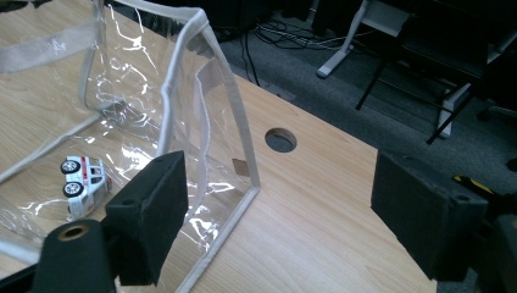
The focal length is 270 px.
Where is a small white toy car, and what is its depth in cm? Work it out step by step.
Pixel: (87, 187)
Opposite edges: (84, 157), (90, 212)
Span in the image = √((90 - 84)² + (212 - 157)²) = 55 px
Real span ≈ 5.8 cm
Depth = focal length × real span / span in the image = 270 × 5.8 / 55 = 28.5 cm
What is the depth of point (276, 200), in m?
0.34
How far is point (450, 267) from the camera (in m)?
0.07
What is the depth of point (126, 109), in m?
0.38
